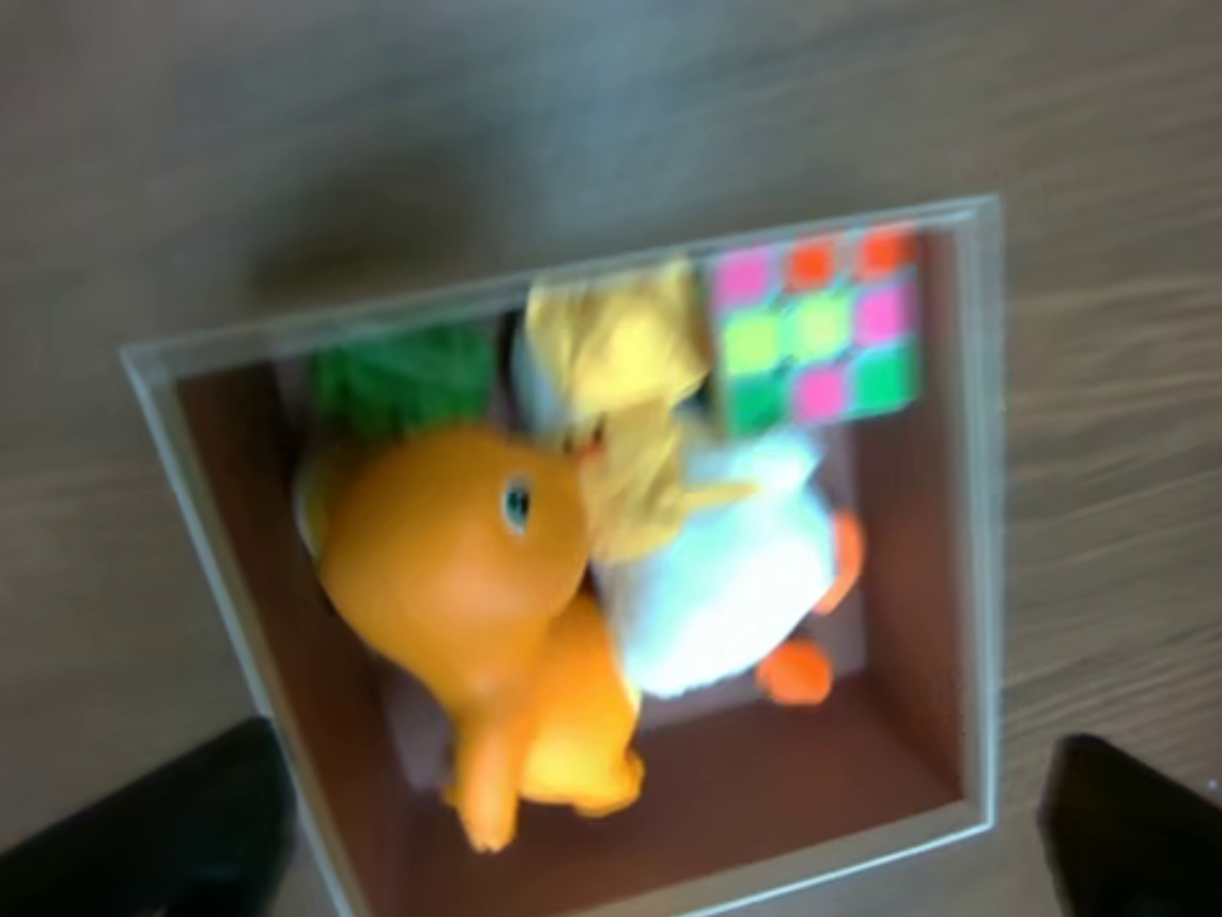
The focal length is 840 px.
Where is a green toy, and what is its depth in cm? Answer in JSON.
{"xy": [399, 384], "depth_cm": 21.9}
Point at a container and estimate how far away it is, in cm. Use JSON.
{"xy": [791, 794], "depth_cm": 28.4}
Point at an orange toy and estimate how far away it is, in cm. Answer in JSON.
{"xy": [455, 548], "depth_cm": 19.4}
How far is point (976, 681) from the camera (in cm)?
24.9
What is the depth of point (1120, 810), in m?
0.080
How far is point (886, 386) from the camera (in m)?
0.240
